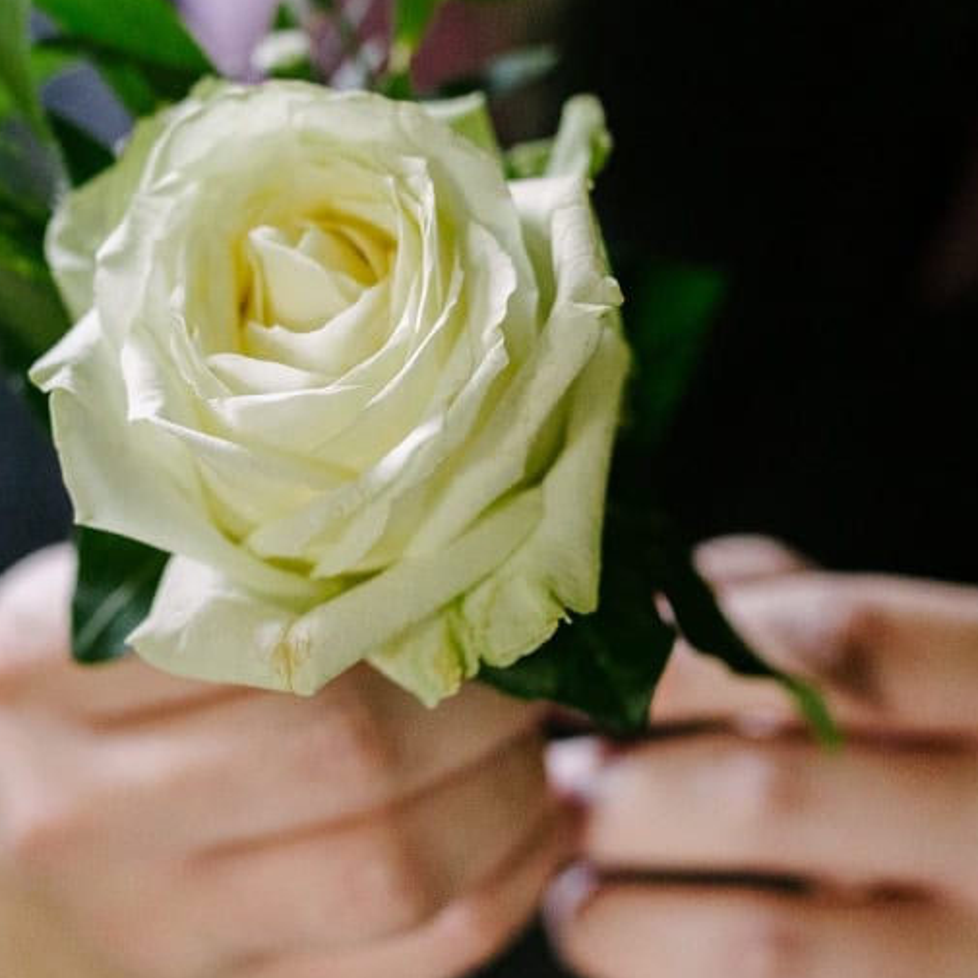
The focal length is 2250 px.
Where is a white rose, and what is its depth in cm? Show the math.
Location: (341, 386)
Edge pixels: (229, 86), (450, 688)
Apparent size = sqrt((450 - 229)**2 + (688 - 86)**2) = 641 px
Actual size ~ 6.7 cm
Depth = focal length * actual size / apparent size = 2250 * 6.7 / 641 = 23.5 cm
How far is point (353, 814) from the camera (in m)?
0.306
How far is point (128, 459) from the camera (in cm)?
23.6
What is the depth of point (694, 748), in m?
0.334
